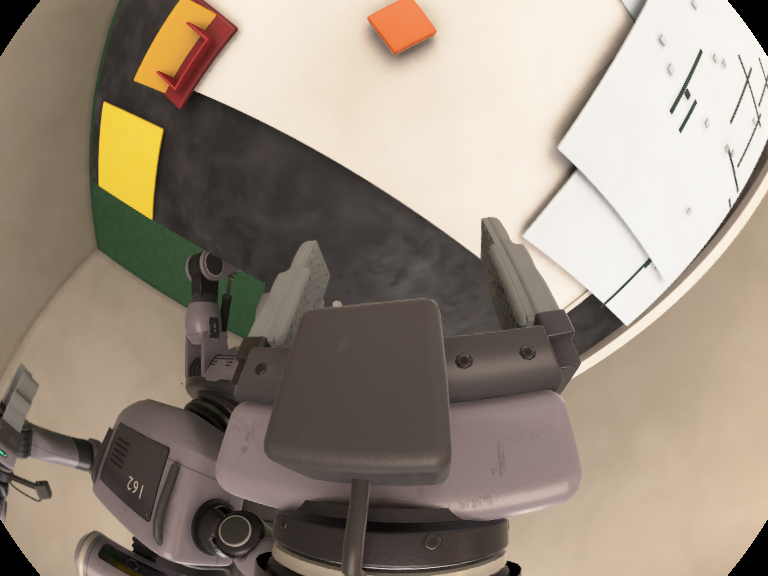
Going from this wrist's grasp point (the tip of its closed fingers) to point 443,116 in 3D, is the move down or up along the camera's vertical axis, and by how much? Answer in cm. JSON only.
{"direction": "up", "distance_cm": 12.0}

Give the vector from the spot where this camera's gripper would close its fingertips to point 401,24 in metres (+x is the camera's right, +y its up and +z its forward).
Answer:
(0.003, 0.166, -0.028)

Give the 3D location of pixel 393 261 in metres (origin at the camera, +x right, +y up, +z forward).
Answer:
(0.011, 0.031, 0.315)

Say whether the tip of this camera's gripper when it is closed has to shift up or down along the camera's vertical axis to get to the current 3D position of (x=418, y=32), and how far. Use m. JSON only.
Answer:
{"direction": "up", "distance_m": 0.161}

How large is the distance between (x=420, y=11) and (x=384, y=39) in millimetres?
36

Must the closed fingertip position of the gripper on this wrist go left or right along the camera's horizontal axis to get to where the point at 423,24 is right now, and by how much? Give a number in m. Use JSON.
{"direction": "right", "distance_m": 0.019}

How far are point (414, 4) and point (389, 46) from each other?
41 mm

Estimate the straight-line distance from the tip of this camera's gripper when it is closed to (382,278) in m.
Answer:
0.178

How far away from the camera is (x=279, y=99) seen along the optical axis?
0.600 feet

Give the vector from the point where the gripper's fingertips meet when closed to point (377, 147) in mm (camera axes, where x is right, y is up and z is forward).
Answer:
(-15, 99, 57)

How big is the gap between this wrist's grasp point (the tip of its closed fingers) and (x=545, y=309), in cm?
9.2

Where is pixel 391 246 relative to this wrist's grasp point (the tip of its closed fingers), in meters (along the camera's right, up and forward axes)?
(-0.001, 0.023, 0.145)

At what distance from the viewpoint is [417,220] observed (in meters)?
0.277

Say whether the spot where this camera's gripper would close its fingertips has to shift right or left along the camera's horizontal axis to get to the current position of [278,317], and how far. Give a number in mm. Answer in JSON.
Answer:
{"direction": "left", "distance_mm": 55}

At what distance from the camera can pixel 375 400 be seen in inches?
1.60

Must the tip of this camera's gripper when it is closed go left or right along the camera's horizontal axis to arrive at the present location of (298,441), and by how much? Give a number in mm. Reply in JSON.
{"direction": "left", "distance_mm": 23}

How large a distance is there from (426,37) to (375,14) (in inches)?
1.64

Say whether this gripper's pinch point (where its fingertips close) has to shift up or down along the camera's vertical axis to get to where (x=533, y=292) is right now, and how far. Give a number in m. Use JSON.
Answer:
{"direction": "down", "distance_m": 0.025}

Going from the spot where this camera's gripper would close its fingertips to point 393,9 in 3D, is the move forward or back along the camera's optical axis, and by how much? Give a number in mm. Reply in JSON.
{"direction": "back", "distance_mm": 36}

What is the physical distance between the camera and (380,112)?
7.57 inches
